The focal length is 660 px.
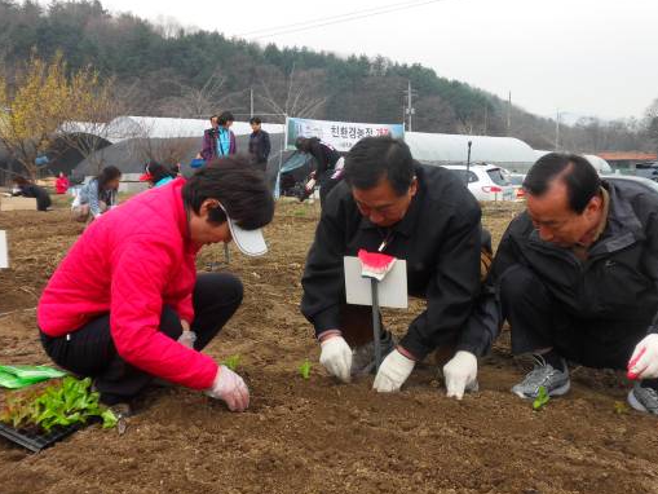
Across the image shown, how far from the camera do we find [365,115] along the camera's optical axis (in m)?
49.0

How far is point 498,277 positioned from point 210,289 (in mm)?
1325

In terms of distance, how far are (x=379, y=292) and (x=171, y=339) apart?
94cm

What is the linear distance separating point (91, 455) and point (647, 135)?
2281 inches

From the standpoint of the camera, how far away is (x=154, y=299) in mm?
2201

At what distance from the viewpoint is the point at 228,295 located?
3067mm

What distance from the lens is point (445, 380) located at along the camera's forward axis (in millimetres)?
3009

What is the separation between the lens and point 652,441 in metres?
2.31

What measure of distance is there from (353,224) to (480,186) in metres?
13.1

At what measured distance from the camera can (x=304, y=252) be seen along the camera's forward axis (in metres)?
7.49

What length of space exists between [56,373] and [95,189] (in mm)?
5635

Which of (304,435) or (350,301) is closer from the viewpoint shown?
(304,435)

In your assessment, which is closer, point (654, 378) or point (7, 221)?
point (654, 378)

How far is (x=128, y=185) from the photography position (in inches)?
977

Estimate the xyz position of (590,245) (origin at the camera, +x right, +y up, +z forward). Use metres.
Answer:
(1.05, 0.01, 2.60)

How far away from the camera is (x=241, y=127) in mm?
31013

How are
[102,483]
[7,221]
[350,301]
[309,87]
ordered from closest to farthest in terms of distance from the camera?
1. [102,483]
2. [350,301]
3. [7,221]
4. [309,87]

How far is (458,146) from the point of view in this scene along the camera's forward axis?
108ft

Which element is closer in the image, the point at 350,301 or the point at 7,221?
the point at 350,301

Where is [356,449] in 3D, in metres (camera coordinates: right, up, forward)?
(0.09, -0.69, 2.21)

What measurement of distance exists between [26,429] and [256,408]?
0.83 metres

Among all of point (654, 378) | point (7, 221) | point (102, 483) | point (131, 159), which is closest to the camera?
point (102, 483)

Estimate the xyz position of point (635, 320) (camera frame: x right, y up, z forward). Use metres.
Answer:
(1.29, -0.31, 2.71)
